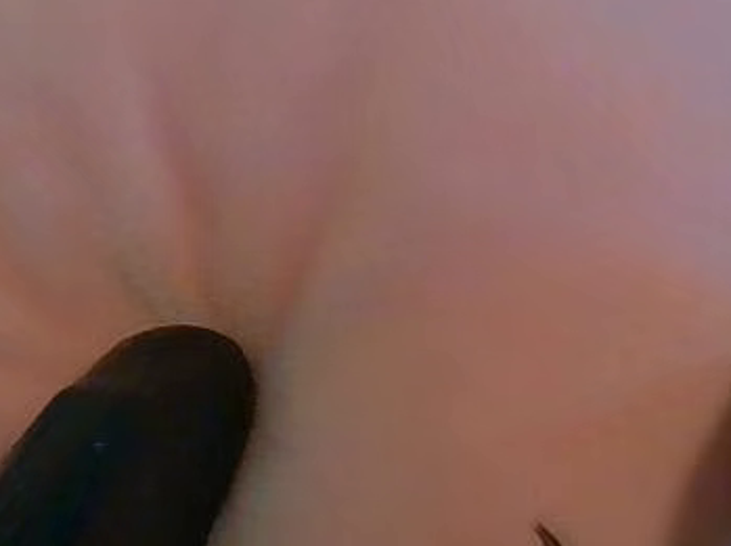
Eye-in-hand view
[request] Estimate the camera's range to the point at 577,381. (in centimetres) Just the number.
[reply] 9.3
[request] What distance separates the point at 723,199 from the camera? (in centimetres) Just the number.
[reply] 10.5
[request] The point at 357,11 — depth? (in centimetres) Just the number.
[reply] 10.3
[request] How far is it from the point at 723,199 over to the point at 623,354? (in centimetres) Just the number.
[reply] 2.7
[request] Length of the straight line joining the point at 577,381 and the point at 382,408? (in centimetres) Just the number.
[reply] 2.2
[request] What is the true 3D distance from the point at 357,11 to the point at 713,467? (in centimetres) Just the number.
[reply] 6.7
[request] Give me the range from the camera to the point at 422,17. (in centimetres) Just the number.
[reply] 10.2
